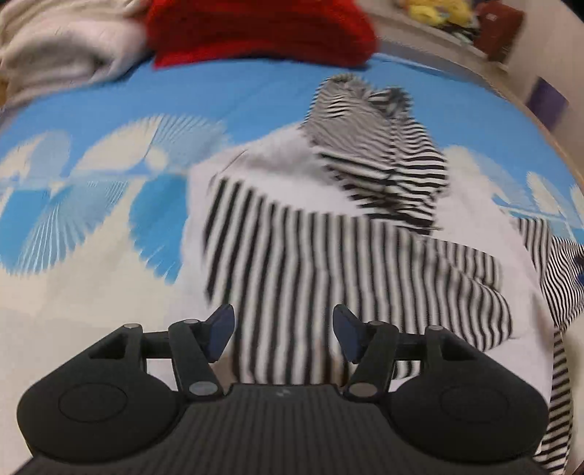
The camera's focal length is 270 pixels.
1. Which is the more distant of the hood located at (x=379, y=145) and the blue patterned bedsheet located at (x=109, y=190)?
The hood
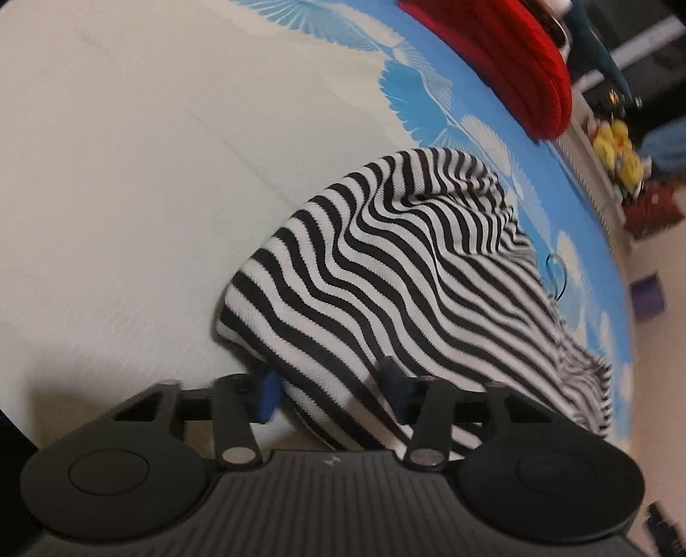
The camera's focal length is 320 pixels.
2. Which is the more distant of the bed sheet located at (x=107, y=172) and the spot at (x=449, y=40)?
The spot at (x=449, y=40)
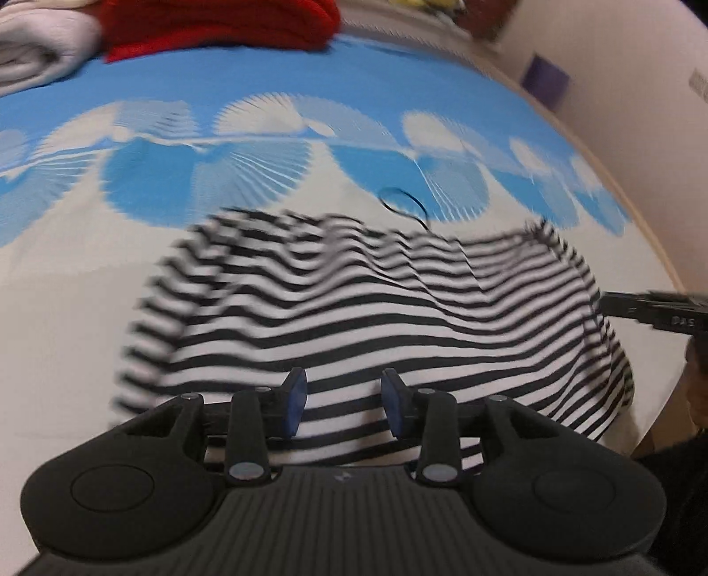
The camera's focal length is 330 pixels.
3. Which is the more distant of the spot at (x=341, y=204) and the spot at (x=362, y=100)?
The spot at (x=362, y=100)
